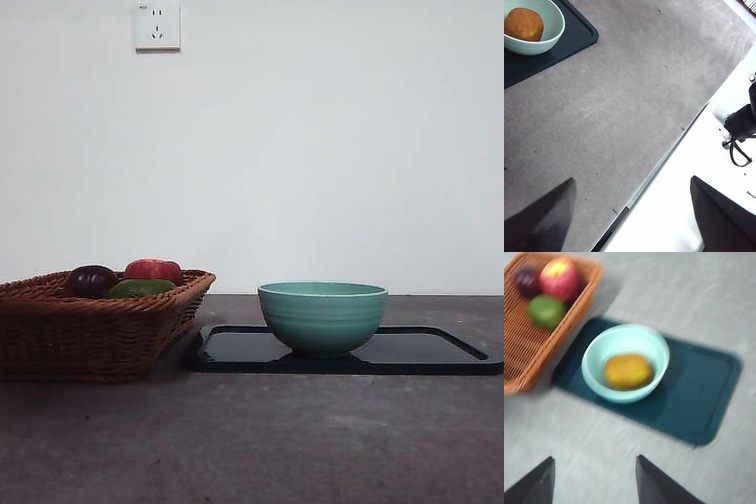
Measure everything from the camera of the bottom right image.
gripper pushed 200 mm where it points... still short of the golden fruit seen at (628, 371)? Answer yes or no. Yes.
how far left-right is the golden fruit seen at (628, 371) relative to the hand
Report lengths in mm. Right 48 mm.
